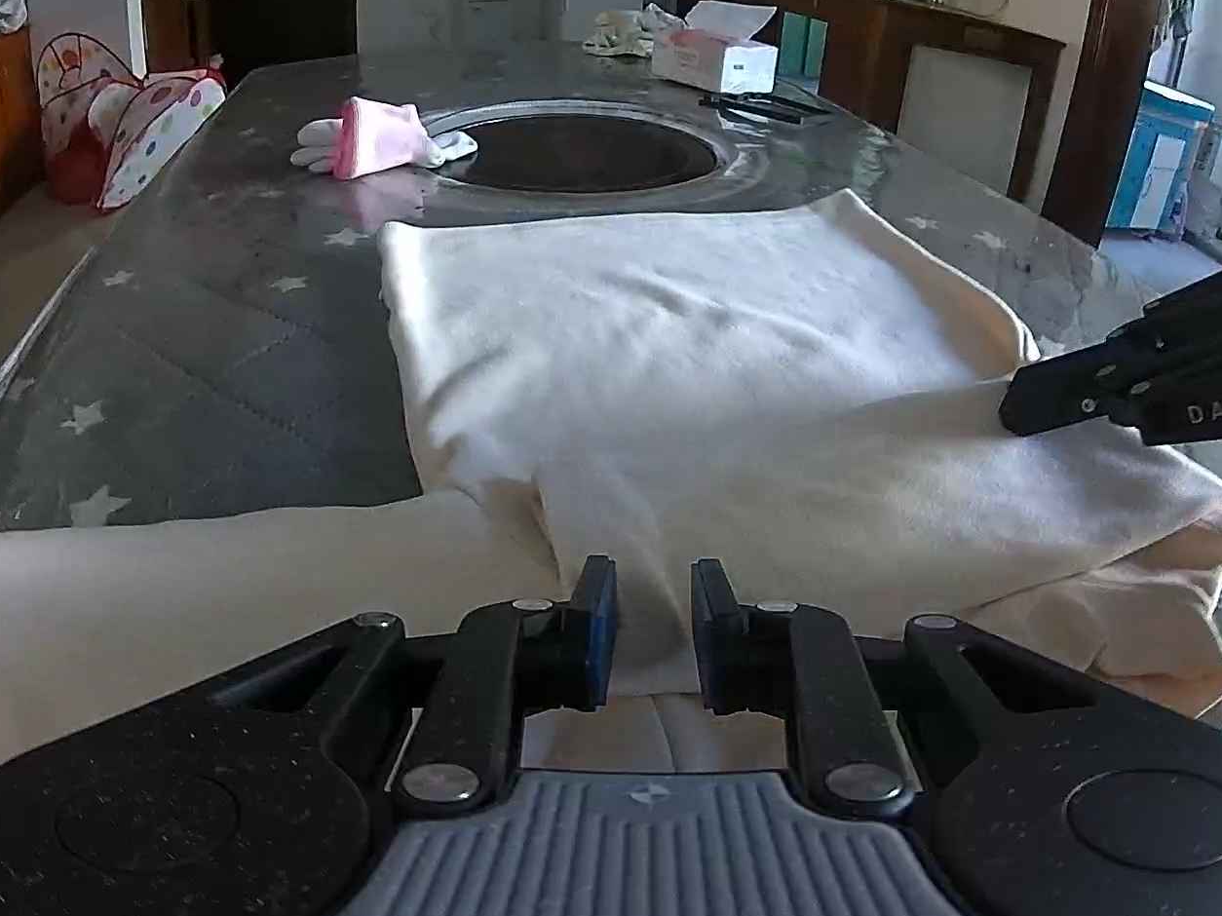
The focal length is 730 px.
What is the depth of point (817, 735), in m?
0.067
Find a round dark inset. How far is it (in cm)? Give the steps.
Location: (569, 152)
Edge pixels: (477, 153), (714, 153)
Apparent size = 714 - 477 = 237 px
Actual size ≈ 18.2 cm
Depth = focal length * actual size / apparent size = 730 * 18.2 / 237 = 56.1 cm
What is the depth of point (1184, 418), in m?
0.171
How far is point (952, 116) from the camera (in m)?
2.346
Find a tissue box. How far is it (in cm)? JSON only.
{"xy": [715, 55], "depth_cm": 69.8}
